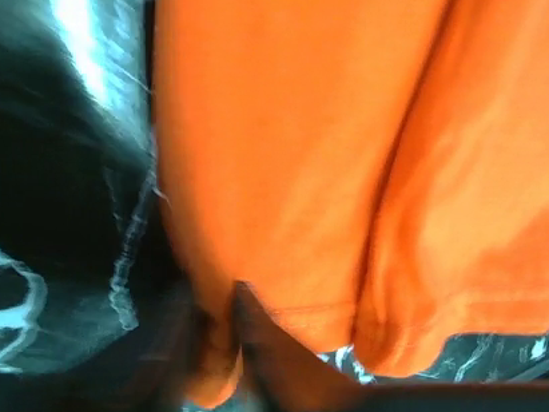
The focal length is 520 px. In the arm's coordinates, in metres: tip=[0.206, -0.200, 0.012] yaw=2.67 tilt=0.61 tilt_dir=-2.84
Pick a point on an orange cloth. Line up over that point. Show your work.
Orange cloth: at (349, 103)
Going straight down, the gripper lands at: (208, 293)
Offset right in the image ~ 0.045 m
Offset up in the image ~ 0.051 m
Image right, in the arm's axes = (cos(yaw), sin(yaw)) = (cos(2.67), sin(2.67)) = (-0.891, 0.454)
Image up, in the arm's axes = (-sin(yaw), cos(yaw)) = (-0.454, -0.891)
Move = offset right * image right + offset up * image up = 0.045 * (-0.891, 0.454) + 0.051 * (-0.454, -0.891) = (-0.063, -0.025) m
New position = tip + move = (0.206, -0.200) + (-0.063, -0.025) = (0.143, -0.225) m
Length of the move = sqrt((-0.063)**2 + (-0.025)**2) = 0.068 m
Lined up before the move (within 0.02 m)? 0.068 >= 0.02, so no
